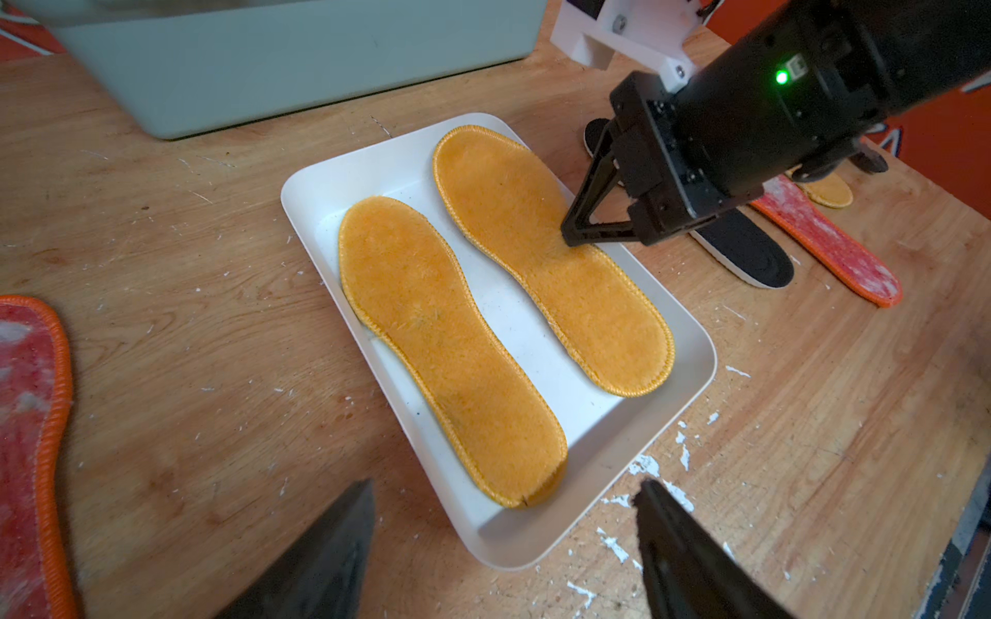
In camera terms, does the TCP go up or down to point at the fuzzy amber-yellow foot-shaped insole seen at (500, 192)? Tell me briefly.

It's up.

Would the hand remain short of the fuzzy amber-yellow foot-shaped insole seen at (500, 192) following a 57 centimeters forward move along its axis? Yes or no?

no

